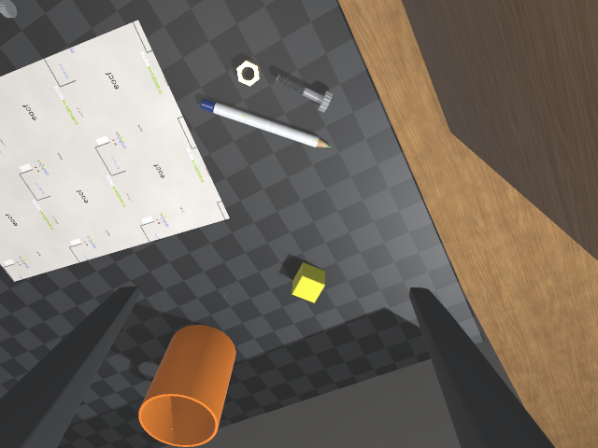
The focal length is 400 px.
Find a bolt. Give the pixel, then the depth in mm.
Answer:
(308,93), 372 mm

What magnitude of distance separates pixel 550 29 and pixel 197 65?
0.35 m

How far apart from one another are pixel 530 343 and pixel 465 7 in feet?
4.40

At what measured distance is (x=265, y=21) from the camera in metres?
0.36

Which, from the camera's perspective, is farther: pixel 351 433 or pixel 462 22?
pixel 462 22

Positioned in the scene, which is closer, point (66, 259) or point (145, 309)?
point (66, 259)

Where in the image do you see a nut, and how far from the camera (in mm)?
[242, 76], 373 mm

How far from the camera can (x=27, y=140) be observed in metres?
0.42

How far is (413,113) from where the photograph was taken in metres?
1.14

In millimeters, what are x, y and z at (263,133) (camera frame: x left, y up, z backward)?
(36, 92, -405)

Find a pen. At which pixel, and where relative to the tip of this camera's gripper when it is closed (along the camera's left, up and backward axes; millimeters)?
(262,123), offset (28, 119, -260)

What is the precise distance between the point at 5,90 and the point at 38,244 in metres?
0.18

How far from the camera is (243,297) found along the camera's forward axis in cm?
50.1

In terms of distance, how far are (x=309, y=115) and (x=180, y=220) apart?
0.19 meters

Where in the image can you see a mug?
(192, 377)

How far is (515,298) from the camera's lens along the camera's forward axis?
4.654 feet

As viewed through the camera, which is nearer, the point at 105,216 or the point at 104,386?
the point at 105,216

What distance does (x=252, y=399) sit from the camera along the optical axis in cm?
58.6

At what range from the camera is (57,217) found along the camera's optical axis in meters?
0.46

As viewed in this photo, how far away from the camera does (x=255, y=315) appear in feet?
1.69

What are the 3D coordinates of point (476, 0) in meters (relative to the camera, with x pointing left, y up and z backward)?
(-0.246, 0.309, -0.554)

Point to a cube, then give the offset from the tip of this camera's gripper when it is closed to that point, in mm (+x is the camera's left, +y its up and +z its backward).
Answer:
(308, 283), offset (-19, -45, -322)
